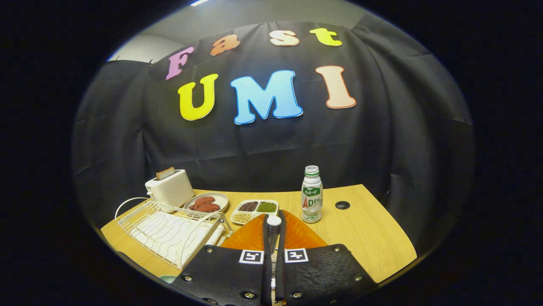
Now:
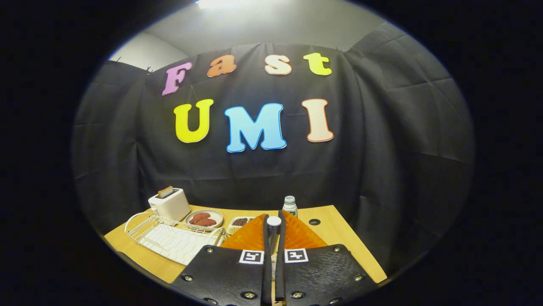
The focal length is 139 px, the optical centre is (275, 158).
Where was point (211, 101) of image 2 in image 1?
[216, 75]
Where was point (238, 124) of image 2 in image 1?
[246, 93]
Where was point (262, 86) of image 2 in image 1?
[270, 57]
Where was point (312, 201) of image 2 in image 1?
[337, 178]
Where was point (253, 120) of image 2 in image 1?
[263, 88]
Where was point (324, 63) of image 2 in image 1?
[332, 36]
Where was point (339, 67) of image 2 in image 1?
[348, 40]
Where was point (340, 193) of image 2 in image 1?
[370, 168]
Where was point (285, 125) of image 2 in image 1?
[299, 91]
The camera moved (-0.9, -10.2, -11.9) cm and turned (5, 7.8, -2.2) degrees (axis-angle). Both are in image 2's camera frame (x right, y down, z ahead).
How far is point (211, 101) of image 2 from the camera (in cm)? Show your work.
Same point in image 1: (216, 75)
Lens distortion: too large to triangulate
Depth ≈ 71.1 cm
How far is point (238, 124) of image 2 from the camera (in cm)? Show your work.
Same point in image 1: (246, 93)
Lens distortion: too large to triangulate
Depth ≈ 74.0 cm
